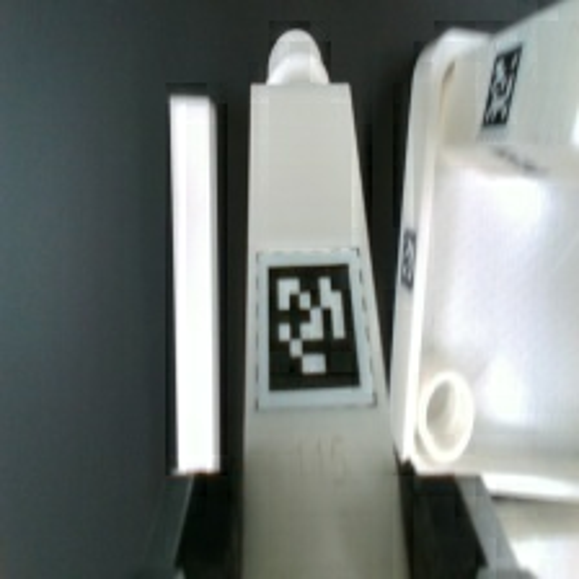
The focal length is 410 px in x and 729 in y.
**Let me know whether point (73, 81) is farther from the camera than 10 cm. True or false?**
true

**Distance to point (208, 376) exceeds distance to point (476, 55) by how much (cm)? Number only.**
3.1

**Estimate depth: point (47, 303). Give it in cm. Number only.**
25.5

**Can you estimate how far point (476, 55) is from point (47, 303) (cm)? Number only.**
26.0

**camera to point (60, 458) distance pls
Give it in cm. Number only.**
26.4

**Depth of point (562, 226) from the viewer (cm)? Number only.**
26.6

